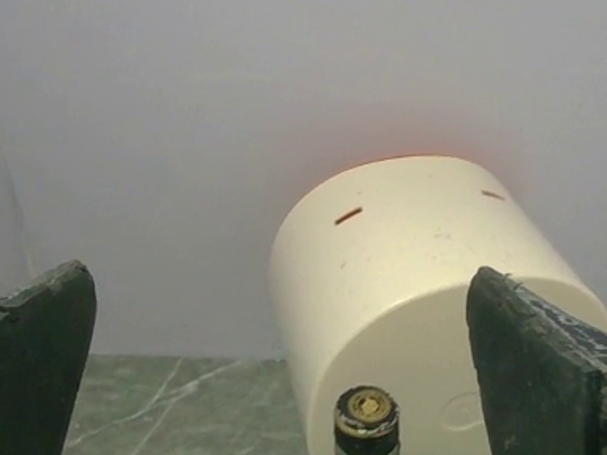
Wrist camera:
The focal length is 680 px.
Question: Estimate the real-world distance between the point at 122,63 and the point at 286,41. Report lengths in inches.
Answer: About 5.7 inches, straight-line.

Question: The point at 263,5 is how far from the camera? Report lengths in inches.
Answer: About 21.6 inches.

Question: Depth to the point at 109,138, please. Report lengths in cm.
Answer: It's roughly 62.5 centimetres from the lens.

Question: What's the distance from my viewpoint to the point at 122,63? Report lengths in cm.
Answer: Its depth is about 58.6 centimetres.

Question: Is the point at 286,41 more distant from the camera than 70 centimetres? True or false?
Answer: false

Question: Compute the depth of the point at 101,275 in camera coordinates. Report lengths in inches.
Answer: Maybe 27.8 inches.

